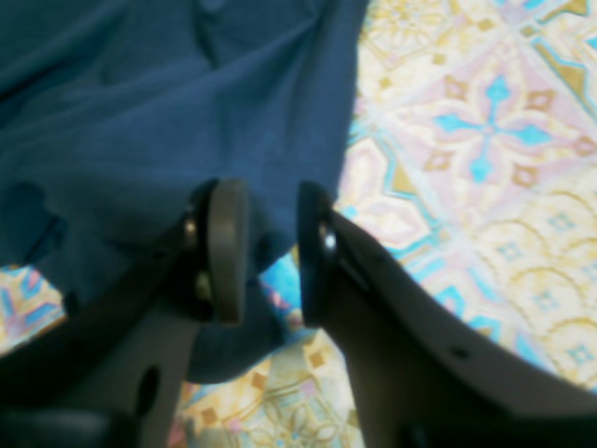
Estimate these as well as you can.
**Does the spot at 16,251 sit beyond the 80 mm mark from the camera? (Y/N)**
Y.

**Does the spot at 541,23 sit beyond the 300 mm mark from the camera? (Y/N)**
N.

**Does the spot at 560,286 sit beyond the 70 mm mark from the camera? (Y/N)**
Y.

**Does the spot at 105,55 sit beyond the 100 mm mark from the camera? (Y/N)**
Y.

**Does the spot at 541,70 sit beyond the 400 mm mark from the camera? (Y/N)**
N.

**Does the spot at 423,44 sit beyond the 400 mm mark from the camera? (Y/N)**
N.

